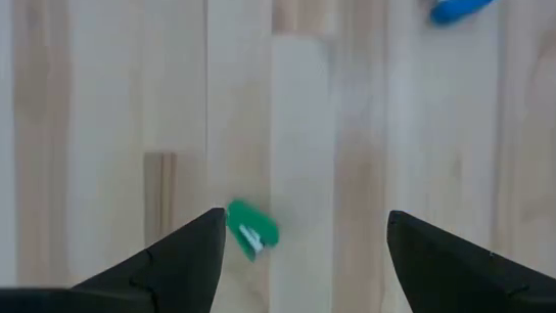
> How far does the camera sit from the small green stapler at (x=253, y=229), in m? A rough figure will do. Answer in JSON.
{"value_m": 0.21}
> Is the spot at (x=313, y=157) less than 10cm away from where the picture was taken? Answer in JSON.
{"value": false}
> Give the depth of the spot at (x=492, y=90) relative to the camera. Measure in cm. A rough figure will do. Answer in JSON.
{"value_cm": 23}
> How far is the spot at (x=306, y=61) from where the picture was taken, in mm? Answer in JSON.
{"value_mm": 227}
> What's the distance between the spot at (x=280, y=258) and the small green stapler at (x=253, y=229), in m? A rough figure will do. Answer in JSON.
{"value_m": 0.03}
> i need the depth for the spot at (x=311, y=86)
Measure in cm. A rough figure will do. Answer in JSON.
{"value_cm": 23}
